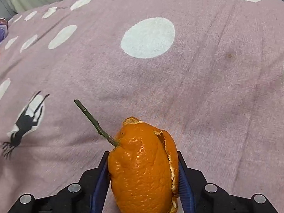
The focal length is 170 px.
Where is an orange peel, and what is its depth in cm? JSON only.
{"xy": [143, 179], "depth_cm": 8.8}
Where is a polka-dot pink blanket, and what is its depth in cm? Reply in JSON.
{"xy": [226, 79], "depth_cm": 15.6}
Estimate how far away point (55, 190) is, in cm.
13.2
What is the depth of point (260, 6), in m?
0.167
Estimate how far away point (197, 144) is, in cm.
15.7
